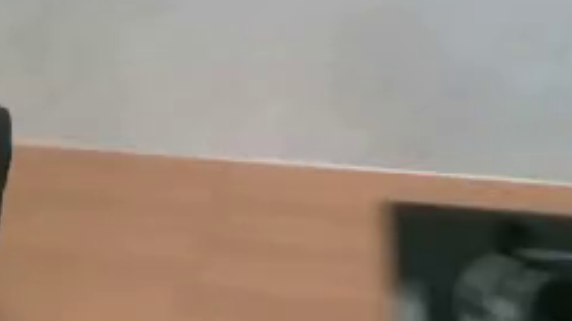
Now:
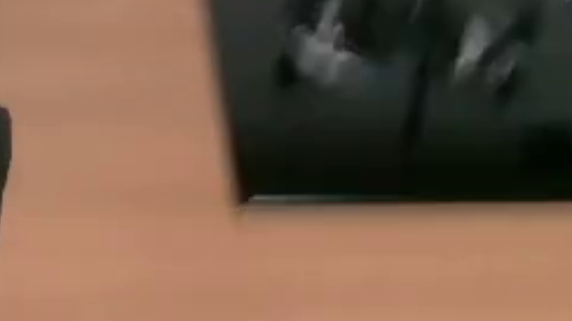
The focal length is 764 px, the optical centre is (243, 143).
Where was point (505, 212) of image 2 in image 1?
out of view
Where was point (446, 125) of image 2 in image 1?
out of view
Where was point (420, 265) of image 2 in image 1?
out of view
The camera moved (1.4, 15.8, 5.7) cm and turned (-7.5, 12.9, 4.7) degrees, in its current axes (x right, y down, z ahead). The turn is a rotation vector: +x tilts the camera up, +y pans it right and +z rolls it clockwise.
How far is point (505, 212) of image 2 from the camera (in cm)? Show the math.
In image 1: out of view, so can't triangulate
Depth: about 51.8 cm
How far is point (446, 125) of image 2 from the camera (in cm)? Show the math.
In image 1: out of view, so can't triangulate
Depth: about 59.2 cm
